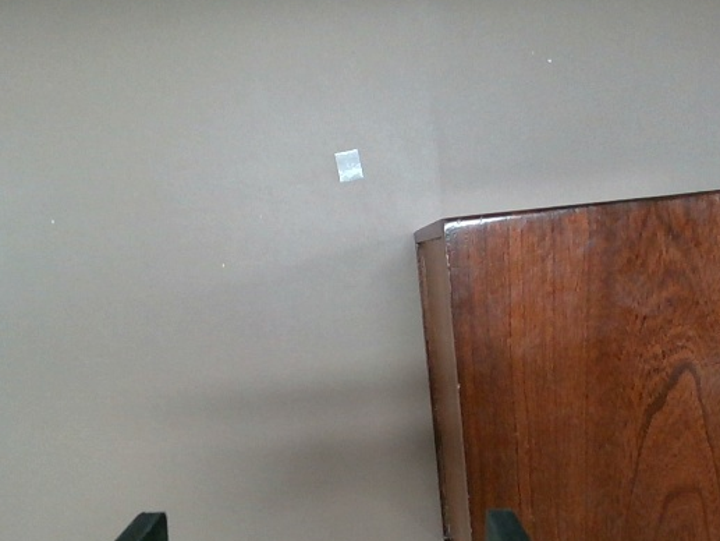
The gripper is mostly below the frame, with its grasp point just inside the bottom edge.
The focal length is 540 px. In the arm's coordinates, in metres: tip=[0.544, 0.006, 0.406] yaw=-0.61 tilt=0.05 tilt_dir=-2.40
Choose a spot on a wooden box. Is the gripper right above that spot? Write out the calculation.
Wooden box: pixel (614, 342)
Where the gripper would land: (355, 326)
Gap right in the picture ≈ 0.180 m
Gap up in the picture ≈ 0.016 m (as if seen from straight overhead; perspective puts the point's pixel below the landing spot)
Picture right, in the arm's axes = (cos(yaw), sin(yaw)) = (cos(-0.61), sin(-0.61)) = (0.820, -0.573)
Picture up, in the arm's axes = (-sin(yaw), cos(yaw)) = (0.573, 0.820)
Move = gap right × picture right + gap up × picture up = 0.180 × (0.820, -0.573) + 0.016 × (0.573, 0.820) = (0.157, -0.090) m
New position = tip + move = (0.544, 0.006) + (0.157, -0.090) = (0.701, -0.084) m
Length of the move = √(0.157² + (-0.090)²) = 0.181 m
Lined up (within 0.02 m)? 0.181 ≥ 0.02, so no
